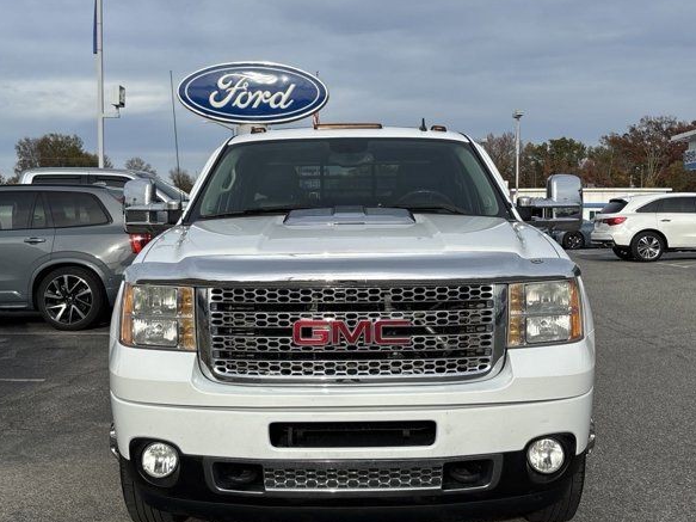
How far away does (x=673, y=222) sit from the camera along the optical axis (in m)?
19.6

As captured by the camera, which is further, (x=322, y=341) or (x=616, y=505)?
(x=616, y=505)

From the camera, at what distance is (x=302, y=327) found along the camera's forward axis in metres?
2.98

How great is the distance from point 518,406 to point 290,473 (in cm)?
88

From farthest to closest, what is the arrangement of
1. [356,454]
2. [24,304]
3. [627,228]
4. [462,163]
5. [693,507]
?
[627,228] > [24,304] > [462,163] > [693,507] > [356,454]

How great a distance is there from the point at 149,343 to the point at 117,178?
36.6ft

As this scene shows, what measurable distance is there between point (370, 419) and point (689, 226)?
18.6 metres

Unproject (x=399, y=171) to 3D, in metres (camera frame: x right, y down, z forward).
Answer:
(0.30, -0.53, 4.76)

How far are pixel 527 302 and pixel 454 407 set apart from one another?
0.50 m

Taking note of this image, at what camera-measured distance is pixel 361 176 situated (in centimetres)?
471

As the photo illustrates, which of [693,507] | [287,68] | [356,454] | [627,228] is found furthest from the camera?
[627,228]

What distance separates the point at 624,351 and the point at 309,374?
5.68 m

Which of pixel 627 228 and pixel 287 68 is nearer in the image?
pixel 287 68

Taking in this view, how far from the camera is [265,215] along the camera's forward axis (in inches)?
170

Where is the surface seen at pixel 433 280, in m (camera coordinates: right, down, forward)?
(0.32, 0.07, 2.96)

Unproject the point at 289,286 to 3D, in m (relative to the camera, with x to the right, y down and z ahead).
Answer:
(-0.21, 0.09, 2.95)

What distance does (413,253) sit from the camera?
307 centimetres

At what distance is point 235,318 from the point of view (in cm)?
301

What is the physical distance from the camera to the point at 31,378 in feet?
22.5

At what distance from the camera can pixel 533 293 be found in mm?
3100

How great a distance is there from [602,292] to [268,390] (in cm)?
1098

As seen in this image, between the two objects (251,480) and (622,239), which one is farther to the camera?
(622,239)

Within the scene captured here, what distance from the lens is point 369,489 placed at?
2.94m
